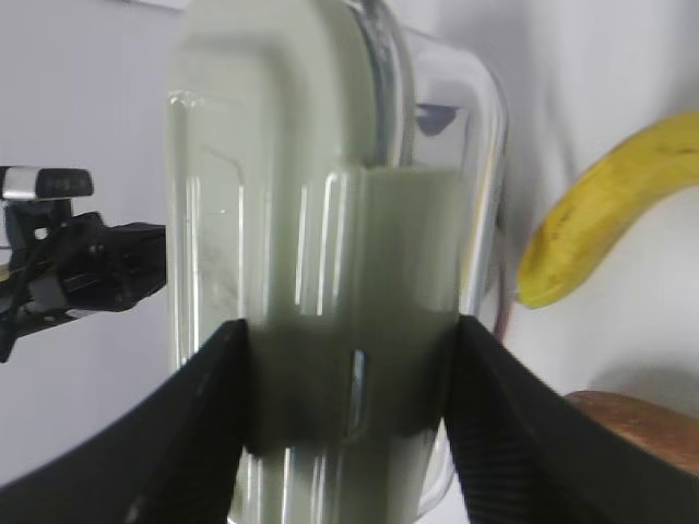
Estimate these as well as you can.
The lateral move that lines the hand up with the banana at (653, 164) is 15 cm to the right.
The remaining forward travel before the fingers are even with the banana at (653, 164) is 15 cm.
